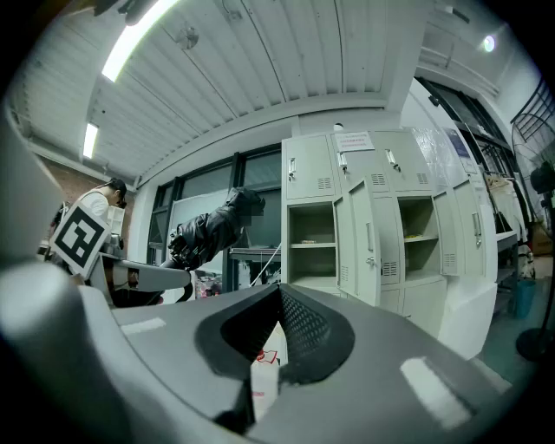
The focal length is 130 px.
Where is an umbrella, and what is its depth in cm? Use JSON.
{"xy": [208, 230], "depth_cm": 19.2}
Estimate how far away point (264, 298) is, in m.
0.087
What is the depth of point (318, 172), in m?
0.664
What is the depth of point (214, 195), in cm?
190.6
